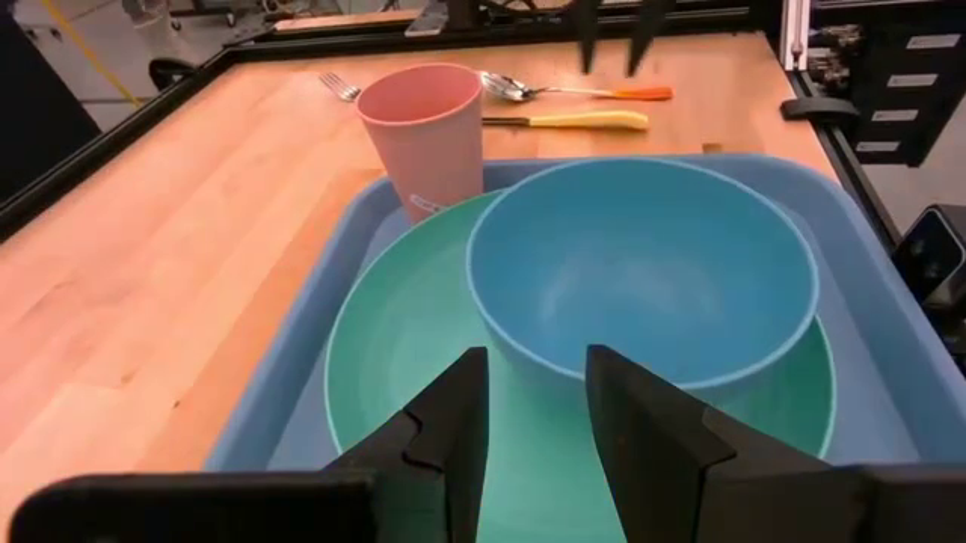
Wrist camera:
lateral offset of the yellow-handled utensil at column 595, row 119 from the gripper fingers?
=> right: 88 millimetres
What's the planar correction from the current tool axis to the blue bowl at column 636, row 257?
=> right: 72 millimetres, down: 26 millimetres
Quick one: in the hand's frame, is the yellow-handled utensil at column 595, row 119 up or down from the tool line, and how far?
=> up: 38 millimetres
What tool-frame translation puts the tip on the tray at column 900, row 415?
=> right: 180 millimetres, down: 81 millimetres, forward: 91 millimetres
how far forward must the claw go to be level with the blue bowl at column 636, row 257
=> approximately 161 millimetres
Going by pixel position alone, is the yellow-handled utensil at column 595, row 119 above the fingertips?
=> yes
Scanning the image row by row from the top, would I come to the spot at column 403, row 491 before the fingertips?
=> no
